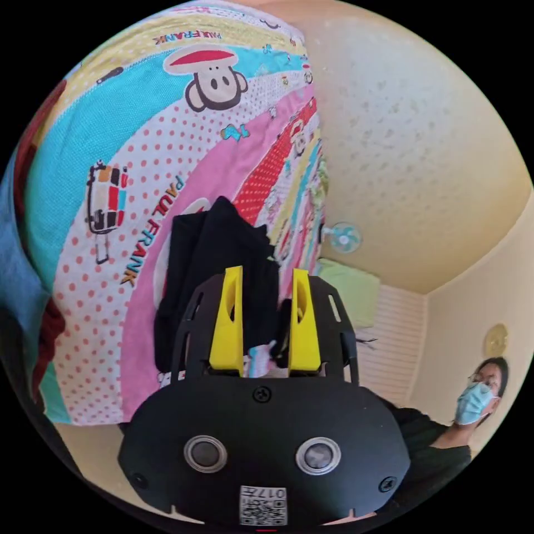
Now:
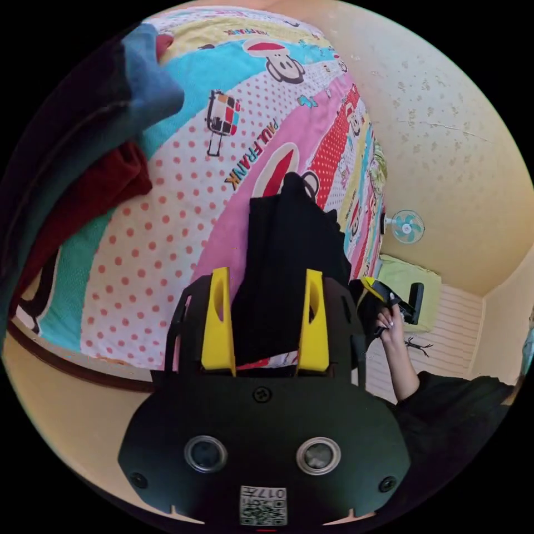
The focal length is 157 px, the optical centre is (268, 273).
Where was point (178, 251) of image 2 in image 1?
[101, 357]
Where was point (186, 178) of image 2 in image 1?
[86, 300]
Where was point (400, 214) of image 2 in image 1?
[339, 225]
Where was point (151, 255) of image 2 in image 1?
[85, 367]
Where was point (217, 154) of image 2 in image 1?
[106, 258]
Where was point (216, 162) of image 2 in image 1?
[108, 267]
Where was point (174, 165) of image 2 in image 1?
[71, 291]
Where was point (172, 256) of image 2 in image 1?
[99, 362]
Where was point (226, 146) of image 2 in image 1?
[114, 242]
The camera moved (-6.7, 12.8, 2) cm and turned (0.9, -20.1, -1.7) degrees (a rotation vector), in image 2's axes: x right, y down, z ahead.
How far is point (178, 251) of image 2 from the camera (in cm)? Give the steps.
Same point in image 1: (101, 357)
Lens distortion: too large to triangulate
Depth ≈ 15.3 cm
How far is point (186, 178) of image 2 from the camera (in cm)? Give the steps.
Same point in image 1: (86, 300)
Lens distortion: too large to triangulate
Depth ≈ 13.9 cm
